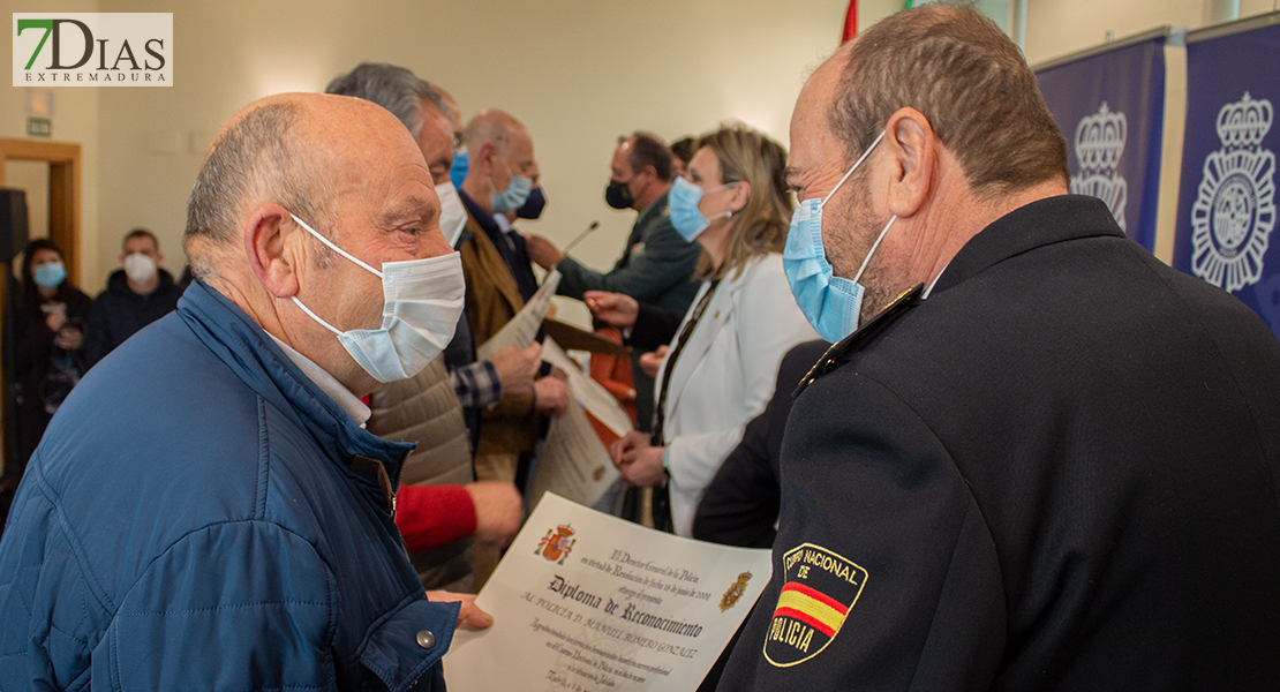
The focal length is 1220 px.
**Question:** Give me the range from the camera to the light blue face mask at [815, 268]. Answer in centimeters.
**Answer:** I'd say 99.1 cm.

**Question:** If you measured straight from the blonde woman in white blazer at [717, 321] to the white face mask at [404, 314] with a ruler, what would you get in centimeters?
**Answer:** Roughly 71.2 cm.

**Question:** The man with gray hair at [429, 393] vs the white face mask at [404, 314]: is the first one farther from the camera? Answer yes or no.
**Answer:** Yes

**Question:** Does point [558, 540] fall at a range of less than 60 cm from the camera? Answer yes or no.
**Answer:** No

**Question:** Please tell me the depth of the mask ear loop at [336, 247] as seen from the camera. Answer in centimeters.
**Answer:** Approximately 93.4 cm.

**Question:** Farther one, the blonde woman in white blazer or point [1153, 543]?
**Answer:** The farther one is the blonde woman in white blazer.

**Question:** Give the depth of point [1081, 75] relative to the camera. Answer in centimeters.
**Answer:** Somewhere near 229.6 cm.

